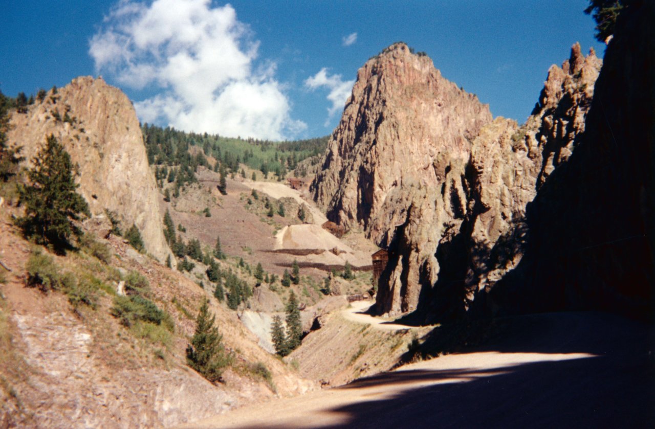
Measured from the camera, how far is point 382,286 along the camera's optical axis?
4631 cm

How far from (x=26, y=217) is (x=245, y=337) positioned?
37.9ft

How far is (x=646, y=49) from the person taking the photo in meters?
13.6

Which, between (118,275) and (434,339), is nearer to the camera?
(118,275)

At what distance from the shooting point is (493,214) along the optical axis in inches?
1081

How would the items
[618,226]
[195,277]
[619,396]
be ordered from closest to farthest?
[619,396]
[618,226]
[195,277]

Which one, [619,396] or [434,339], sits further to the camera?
[434,339]

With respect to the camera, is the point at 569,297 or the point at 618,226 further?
the point at 569,297

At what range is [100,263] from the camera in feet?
58.0

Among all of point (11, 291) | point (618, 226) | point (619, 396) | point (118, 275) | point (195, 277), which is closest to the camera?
point (619, 396)

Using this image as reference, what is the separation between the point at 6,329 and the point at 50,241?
6.21 metres

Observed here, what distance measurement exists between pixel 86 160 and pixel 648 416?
177ft

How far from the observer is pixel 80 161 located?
47719 mm

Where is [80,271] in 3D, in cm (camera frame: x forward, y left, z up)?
(1518, 868, -201)

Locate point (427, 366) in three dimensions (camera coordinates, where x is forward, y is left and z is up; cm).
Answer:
(1259, -289, -443)

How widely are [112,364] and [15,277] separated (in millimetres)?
3786

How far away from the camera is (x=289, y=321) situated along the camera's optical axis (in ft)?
155

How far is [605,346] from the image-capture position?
9852 millimetres

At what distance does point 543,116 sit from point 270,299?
4264 centimetres

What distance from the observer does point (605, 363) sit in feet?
27.2

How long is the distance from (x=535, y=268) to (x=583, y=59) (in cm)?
1940

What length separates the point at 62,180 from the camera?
15742mm

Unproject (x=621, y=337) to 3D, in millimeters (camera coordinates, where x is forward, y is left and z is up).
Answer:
(10398, -7064, -2951)
